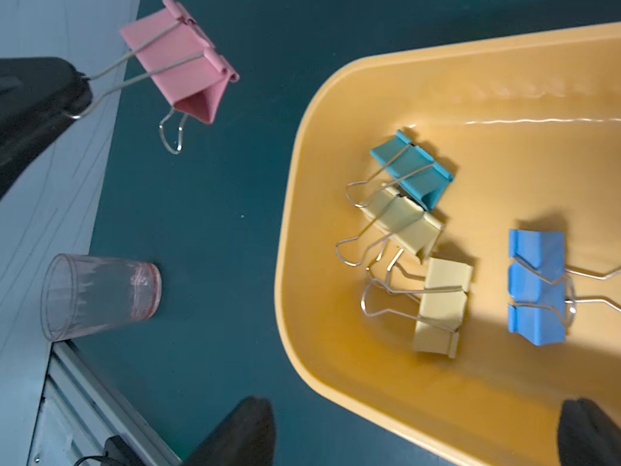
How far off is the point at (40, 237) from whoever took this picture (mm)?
628
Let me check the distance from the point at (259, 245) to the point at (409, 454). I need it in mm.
193
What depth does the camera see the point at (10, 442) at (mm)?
687
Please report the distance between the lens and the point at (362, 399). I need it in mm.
200
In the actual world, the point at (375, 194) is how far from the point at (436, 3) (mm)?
132
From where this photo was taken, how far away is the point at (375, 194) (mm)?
256
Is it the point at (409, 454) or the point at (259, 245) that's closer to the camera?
point at (409, 454)
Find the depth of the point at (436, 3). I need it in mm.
255
